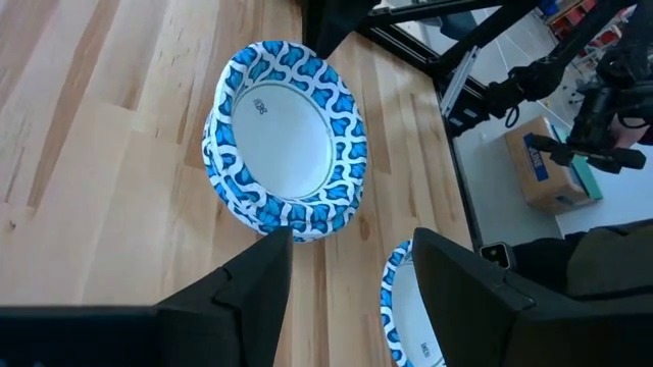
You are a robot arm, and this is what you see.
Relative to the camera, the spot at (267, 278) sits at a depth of 3.0 in.
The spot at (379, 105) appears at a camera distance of 23.1 in.
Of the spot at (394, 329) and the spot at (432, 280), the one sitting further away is the spot at (394, 329).
